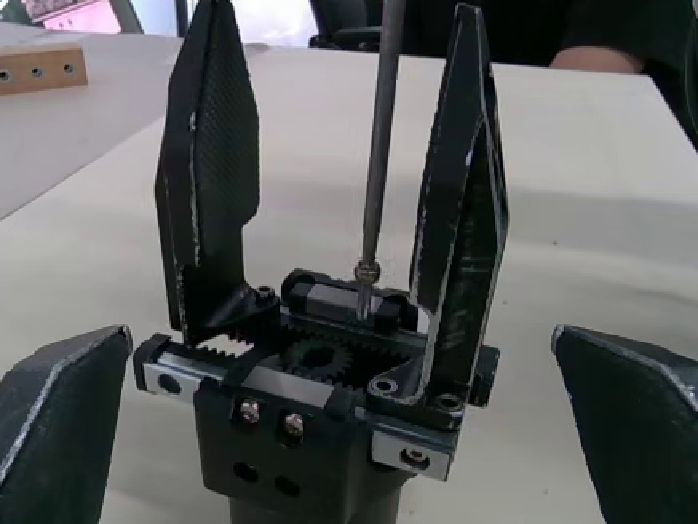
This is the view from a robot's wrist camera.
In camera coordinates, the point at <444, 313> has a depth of 119 mm.
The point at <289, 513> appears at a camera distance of 132 mm.
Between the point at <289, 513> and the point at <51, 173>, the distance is 332 mm.
